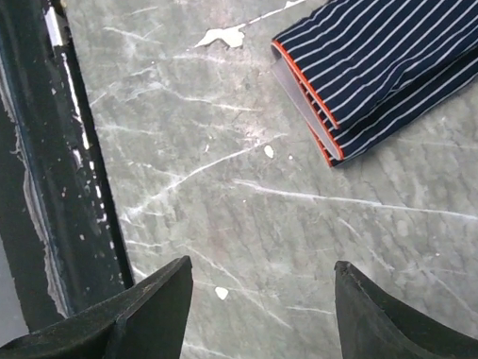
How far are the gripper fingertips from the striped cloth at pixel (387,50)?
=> about 14.5 centimetres
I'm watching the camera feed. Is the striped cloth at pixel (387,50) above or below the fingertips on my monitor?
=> above
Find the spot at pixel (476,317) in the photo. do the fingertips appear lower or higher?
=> higher
